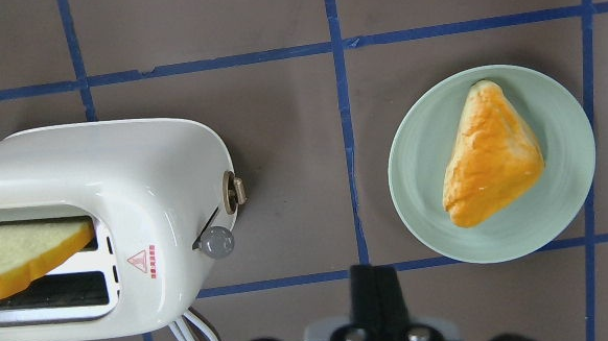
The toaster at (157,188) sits 33.4 cm from the camera.
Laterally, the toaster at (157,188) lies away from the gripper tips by 13.7 cm to the left.
